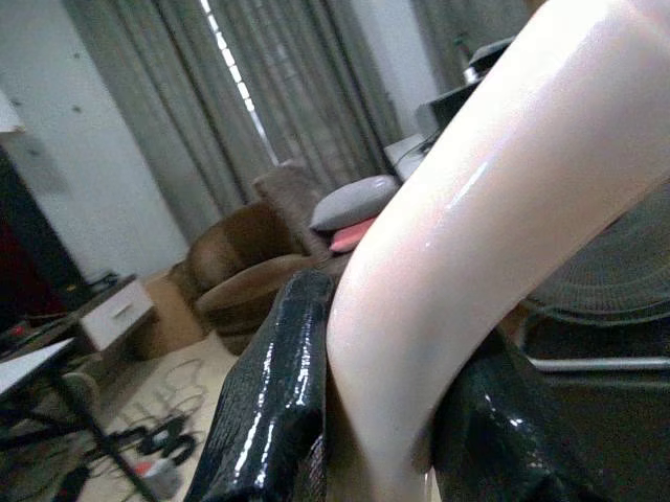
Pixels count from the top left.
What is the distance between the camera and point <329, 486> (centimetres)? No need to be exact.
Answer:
7cm
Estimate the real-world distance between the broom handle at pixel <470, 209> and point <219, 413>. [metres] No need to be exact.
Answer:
0.04m
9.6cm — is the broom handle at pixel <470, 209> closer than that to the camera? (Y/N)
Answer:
Y
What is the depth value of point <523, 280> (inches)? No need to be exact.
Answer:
2in
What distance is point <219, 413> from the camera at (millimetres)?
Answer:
58mm
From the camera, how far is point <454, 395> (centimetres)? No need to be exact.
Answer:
6cm
